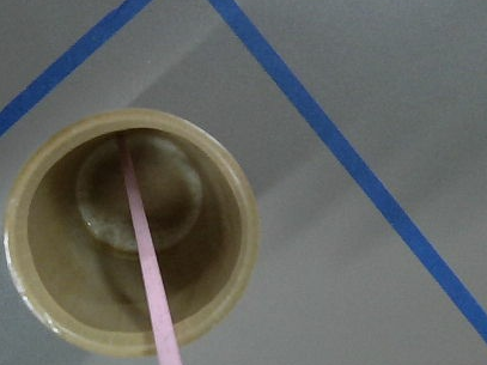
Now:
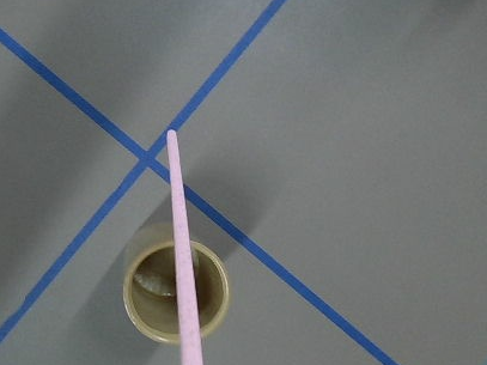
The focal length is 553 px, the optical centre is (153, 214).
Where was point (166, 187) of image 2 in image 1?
[210, 18]
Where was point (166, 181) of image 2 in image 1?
[212, 3]
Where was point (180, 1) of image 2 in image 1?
out of view
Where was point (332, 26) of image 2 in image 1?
out of view
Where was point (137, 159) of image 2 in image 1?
out of view
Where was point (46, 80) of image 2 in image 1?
out of view
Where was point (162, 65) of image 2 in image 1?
out of view
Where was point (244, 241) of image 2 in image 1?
[336, 141]
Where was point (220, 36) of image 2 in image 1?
out of view
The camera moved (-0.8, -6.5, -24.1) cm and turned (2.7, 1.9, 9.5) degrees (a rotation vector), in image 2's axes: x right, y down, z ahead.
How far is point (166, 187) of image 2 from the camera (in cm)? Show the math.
Match in image 1: (210, 18)
Lens distortion: small
Without the rotation = (210, 18) rotated by (-2.7, -1.9, -9.5) degrees = (160, 42)
Shift in y = 42 - 187 = -145 px
Pixels from centre = 42 - 214 = -172 px
Depth = (focal length * move down - pixels from centre * move ahead) / shift = (553 * (-6.5) - (-172) * (-24.1)) / (-145) = (-3594.5 - 4145.2) / (-145) = -7739.7 / (-145) = 53.4 cm
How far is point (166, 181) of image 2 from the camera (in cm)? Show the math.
Match in image 1: (212, 3)
Lens distortion: small
Without the rotation = (212, 3) rotated by (-2.7, -1.9, -9.5) degrees = (160, 27)
Shift in y = 27 - 181 = -154 px
Pixels from centre = 27 - 214 = -187 px
Depth = (focal length * move down - pixels from centre * move ahead) / shift = (553 * (-6.5) - (-187) * (-24.1)) / (-154) = (-3594.5 - 4506.7) / (-154) = -8101.2 / (-154) = 52.6 cm
